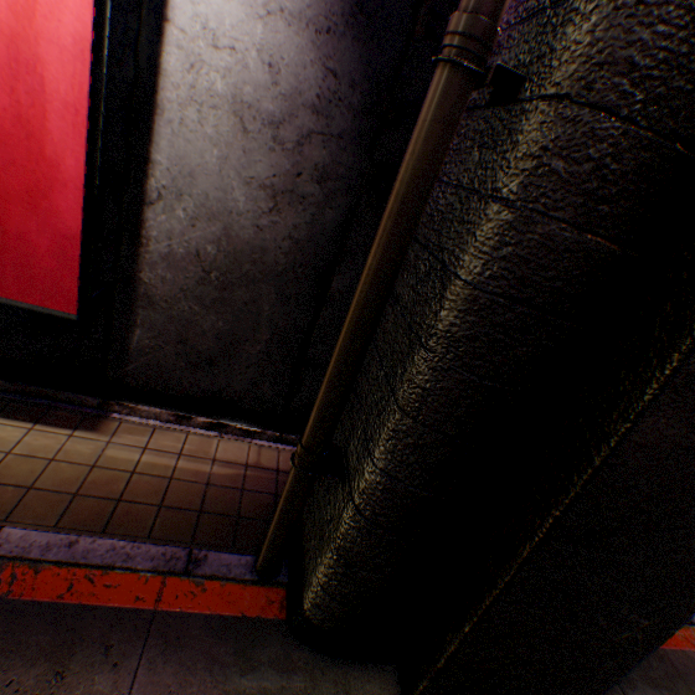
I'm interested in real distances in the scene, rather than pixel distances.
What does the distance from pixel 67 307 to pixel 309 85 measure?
2712mm

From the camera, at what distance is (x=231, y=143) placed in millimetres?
3460

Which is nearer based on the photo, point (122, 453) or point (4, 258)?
point (4, 258)

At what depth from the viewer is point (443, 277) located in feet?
6.94

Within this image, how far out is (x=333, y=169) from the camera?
3.65 metres

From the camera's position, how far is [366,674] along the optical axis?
2.93 metres

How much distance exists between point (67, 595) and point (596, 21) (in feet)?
14.1

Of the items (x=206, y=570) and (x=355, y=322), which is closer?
(x=355, y=322)

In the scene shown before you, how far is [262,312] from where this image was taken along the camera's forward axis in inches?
165

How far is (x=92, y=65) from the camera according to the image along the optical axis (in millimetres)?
2600

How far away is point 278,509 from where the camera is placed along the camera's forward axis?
10.00 ft

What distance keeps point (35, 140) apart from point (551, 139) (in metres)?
3.22

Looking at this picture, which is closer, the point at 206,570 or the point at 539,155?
the point at 539,155

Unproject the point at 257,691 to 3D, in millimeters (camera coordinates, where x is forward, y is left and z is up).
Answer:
(2629, 597, -2295)

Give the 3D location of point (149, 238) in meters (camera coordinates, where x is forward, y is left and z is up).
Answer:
(3.73, 1.85, 1.01)

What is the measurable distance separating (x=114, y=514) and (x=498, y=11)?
4.22 metres

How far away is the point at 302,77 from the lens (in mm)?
3298

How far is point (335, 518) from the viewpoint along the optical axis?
2.84 m

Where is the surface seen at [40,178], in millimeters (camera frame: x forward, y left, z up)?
(2844, 2176, 1201)

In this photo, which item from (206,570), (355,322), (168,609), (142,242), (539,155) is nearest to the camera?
(539,155)

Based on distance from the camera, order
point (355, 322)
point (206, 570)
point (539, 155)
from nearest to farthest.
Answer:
point (539, 155) < point (355, 322) < point (206, 570)

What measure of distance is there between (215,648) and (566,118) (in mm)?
3709

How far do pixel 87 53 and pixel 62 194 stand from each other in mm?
927
